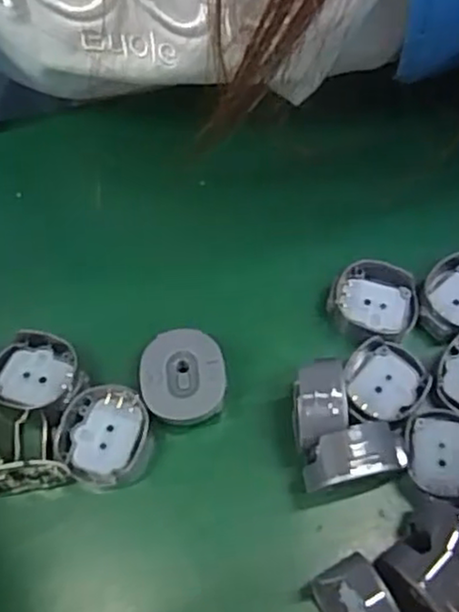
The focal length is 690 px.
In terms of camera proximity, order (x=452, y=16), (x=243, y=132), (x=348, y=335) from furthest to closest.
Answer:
(x=243, y=132)
(x=348, y=335)
(x=452, y=16)

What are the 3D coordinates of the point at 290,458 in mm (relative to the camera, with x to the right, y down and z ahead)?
(19, 47, 209)

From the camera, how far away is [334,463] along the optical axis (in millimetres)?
187

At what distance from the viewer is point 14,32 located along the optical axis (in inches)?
8.73

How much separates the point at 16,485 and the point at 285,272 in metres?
0.106

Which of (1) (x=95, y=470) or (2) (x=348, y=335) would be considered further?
(2) (x=348, y=335)

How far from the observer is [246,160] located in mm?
253

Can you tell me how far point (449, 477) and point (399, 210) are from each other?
97mm

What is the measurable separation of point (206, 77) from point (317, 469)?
12.5cm

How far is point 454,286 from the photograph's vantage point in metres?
0.225

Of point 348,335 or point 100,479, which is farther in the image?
point 348,335

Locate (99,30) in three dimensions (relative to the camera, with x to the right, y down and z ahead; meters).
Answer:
(-0.039, -0.084, 0.215)

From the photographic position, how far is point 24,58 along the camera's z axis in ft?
0.763

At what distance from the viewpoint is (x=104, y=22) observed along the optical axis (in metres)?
0.213

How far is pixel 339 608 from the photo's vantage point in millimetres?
186

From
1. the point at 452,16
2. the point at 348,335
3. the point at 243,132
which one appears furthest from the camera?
the point at 243,132

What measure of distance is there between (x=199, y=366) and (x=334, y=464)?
0.164 ft

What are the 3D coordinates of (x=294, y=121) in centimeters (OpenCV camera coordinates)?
(2.4, -6.8, 25.2)

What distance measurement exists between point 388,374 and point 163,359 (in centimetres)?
7.0

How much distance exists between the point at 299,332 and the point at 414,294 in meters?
0.040

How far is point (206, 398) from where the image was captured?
204 millimetres

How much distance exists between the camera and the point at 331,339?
227 mm
